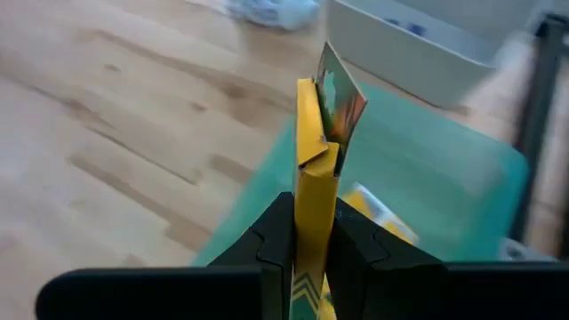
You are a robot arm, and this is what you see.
What depth does the camera see the spot at (59, 34) at? roughly 0.418 m
Looking from the camera, how much further away is the spot at (120, 122) than the spot at (196, 250)? roughly 0.068 m
Kindly provide the distance between the spot at (196, 250) and the spot at (59, 34). roughly 0.388 m
Distance of the spot at (487, 98) from the lens? roughly 0.319 m
